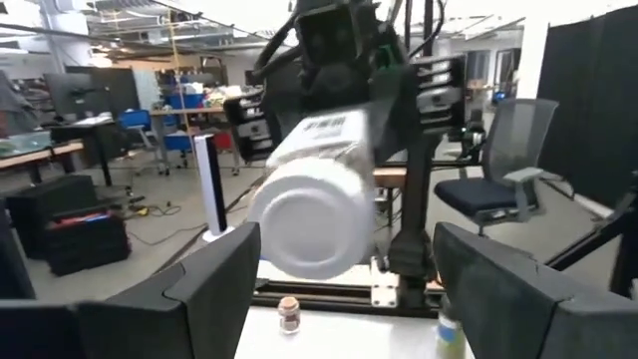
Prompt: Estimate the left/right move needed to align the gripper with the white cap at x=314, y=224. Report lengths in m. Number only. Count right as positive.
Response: -0.012

